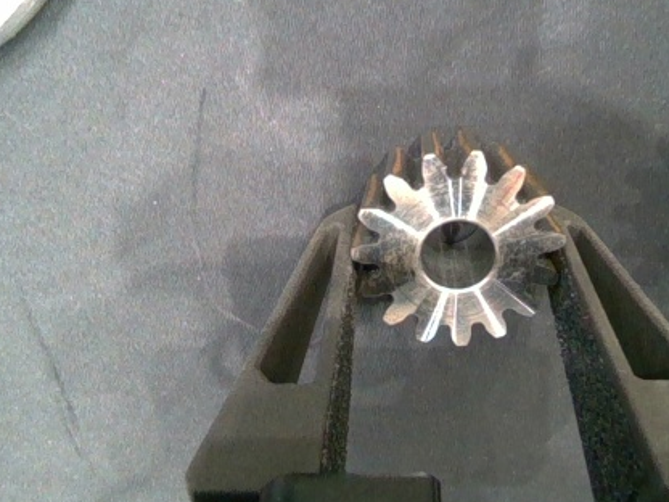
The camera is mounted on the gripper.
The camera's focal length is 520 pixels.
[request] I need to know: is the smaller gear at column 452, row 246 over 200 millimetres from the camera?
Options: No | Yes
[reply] No
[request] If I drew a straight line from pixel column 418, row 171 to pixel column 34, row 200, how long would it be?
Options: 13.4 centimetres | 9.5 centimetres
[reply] 9.5 centimetres
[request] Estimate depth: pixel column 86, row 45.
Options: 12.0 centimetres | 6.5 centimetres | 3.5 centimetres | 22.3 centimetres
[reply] 12.0 centimetres
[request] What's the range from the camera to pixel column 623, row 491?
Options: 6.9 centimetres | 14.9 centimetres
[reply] 6.9 centimetres
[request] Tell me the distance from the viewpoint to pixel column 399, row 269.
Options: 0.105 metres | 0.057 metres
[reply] 0.105 metres
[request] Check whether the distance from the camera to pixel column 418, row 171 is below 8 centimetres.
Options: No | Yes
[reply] No
